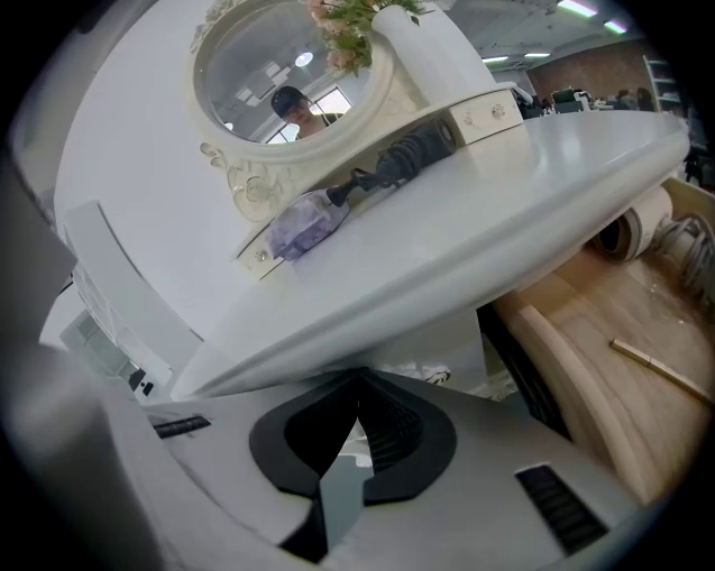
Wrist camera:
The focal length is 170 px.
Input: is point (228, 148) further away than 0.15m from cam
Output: Yes.
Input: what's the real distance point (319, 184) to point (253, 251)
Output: It's about 0.203m.
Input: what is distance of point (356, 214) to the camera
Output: It's 0.214m away.
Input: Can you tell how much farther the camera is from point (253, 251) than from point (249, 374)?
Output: Roughly 0.251m.
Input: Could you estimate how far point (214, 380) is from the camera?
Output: Somewhere near 0.107m.
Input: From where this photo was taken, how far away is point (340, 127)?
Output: Its depth is about 0.289m.
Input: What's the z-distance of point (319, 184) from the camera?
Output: About 0.275m.
